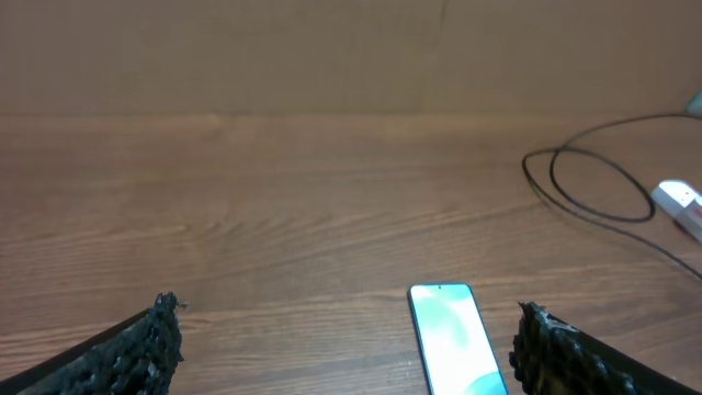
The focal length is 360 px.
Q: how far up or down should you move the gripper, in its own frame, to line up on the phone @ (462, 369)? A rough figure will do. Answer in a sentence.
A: You need 9 inches down.
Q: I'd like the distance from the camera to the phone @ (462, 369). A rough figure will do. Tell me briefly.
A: Roughly 14 inches.
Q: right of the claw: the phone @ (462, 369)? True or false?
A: True
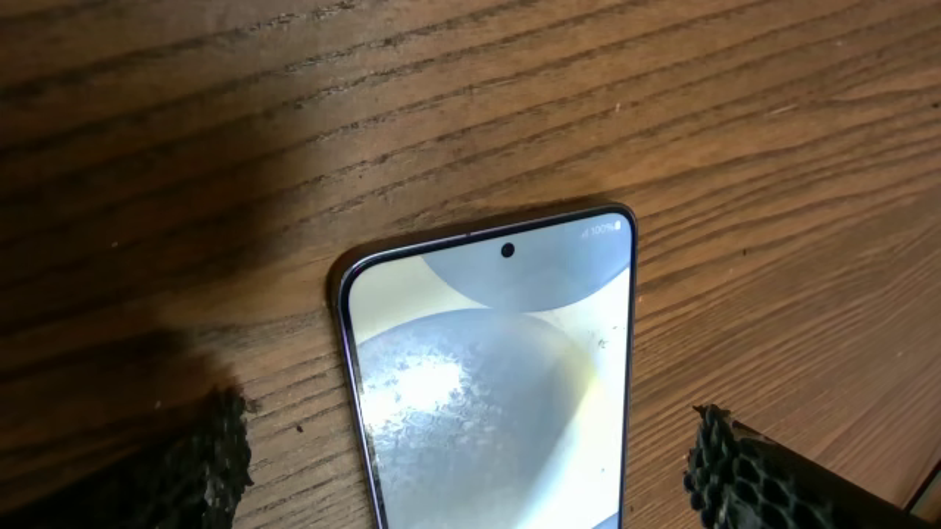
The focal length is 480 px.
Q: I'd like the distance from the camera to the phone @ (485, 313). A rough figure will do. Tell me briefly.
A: Roughly 4 inches.
